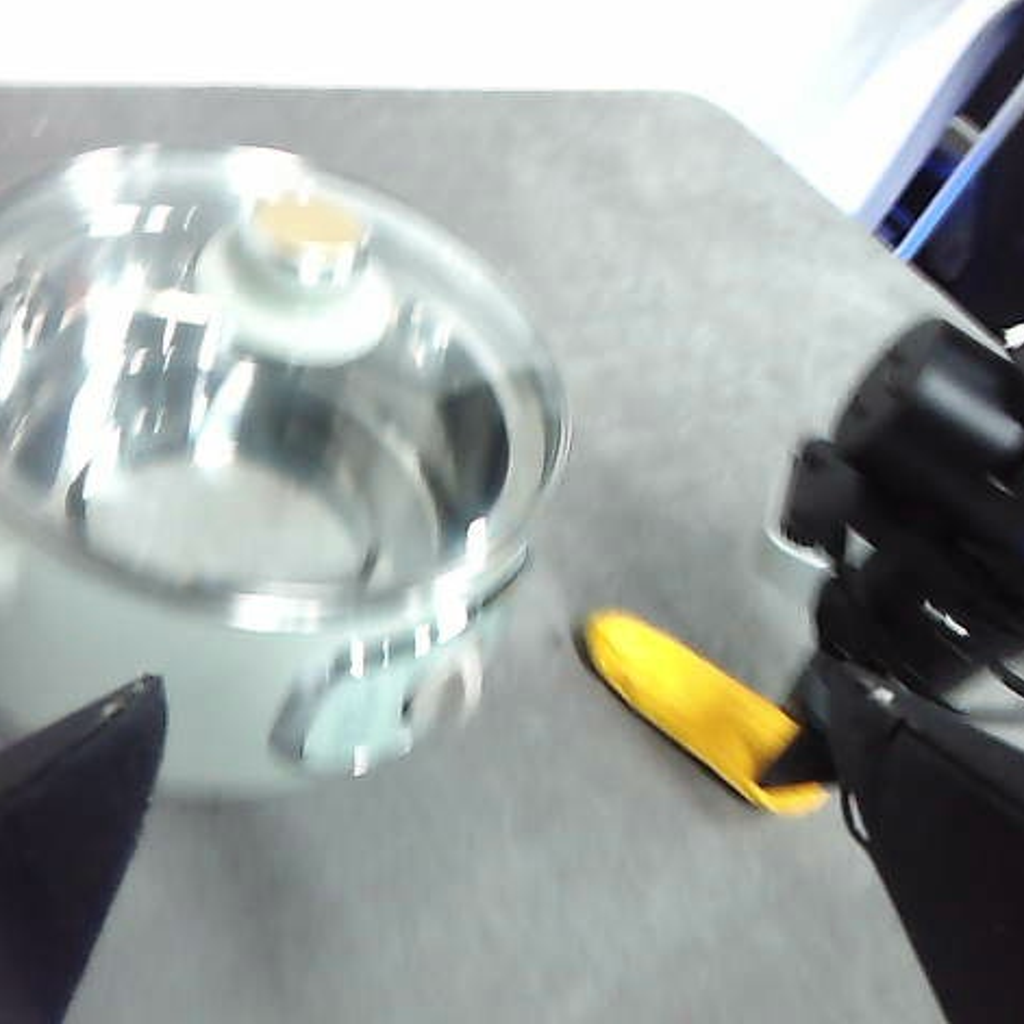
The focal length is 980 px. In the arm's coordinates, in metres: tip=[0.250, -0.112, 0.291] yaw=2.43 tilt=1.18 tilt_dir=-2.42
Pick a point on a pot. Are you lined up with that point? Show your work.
Pot: pixel (48, 612)
Where the gripper would land, going straight down: below the image
Error right in the image ~ -0.095 m
Error up in the image ~ 0.127 m
Image right, in the arm's axes = (cos(yaw), sin(yaw)) = (cos(2.43), sin(2.43)) = (-0.757, 0.653)
Image up, in the arm's axes = (-sin(yaw), cos(yaw)) = (-0.653, -0.757)
Move = error right * image right + error up * image up = -0.095 * (-0.757, 0.653) + 0.127 * (-0.653, -0.757) = (-0.011, -0.158) m
Target = tip + move = (0.250, -0.112) + (-0.011, -0.158) = (0.239, -0.270) m
Distance to move = sqrt((-0.011)**2 + (-0.158)**2) = 0.158 m
Lined up (within 0.02 m)? 0.158 >= 0.02, so no
